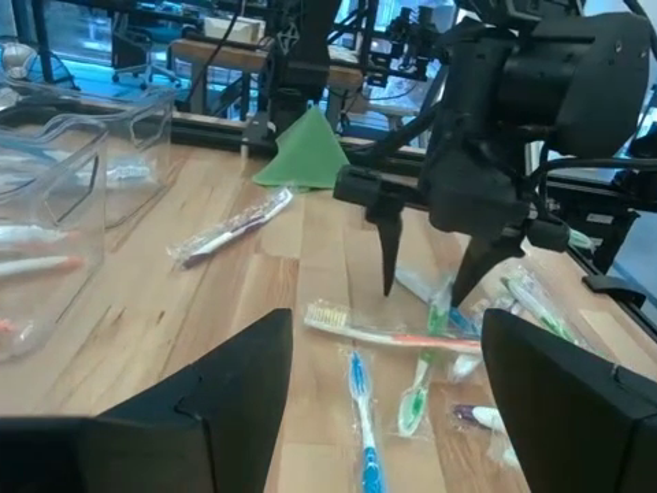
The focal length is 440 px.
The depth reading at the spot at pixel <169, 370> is 27.9 cm.
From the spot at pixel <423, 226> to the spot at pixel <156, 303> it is 31.4 cm.
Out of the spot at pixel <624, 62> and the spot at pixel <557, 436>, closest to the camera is the spot at pixel <557, 436>.
